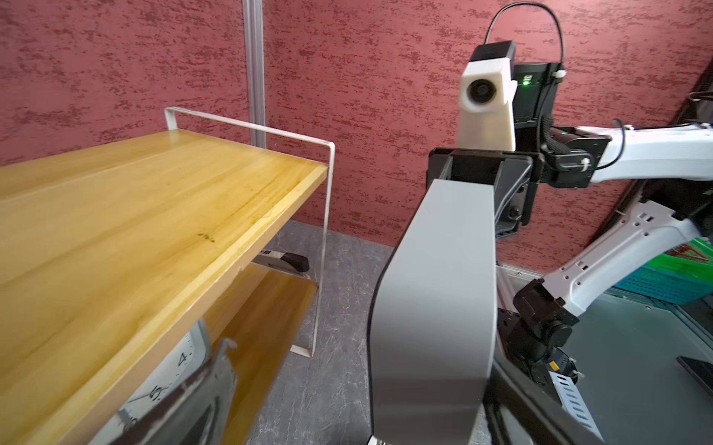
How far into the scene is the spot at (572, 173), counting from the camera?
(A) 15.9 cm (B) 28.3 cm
(B) 28.3 cm
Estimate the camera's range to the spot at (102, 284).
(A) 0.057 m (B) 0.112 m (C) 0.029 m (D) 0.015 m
(B) 0.112 m
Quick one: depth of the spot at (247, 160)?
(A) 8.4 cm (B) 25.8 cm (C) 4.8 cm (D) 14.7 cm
(B) 25.8 cm
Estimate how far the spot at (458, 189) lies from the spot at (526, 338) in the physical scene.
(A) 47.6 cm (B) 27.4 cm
(A) 47.6 cm
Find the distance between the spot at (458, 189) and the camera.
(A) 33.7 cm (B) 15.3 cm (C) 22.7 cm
(B) 15.3 cm
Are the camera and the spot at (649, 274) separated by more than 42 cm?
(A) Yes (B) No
(A) Yes
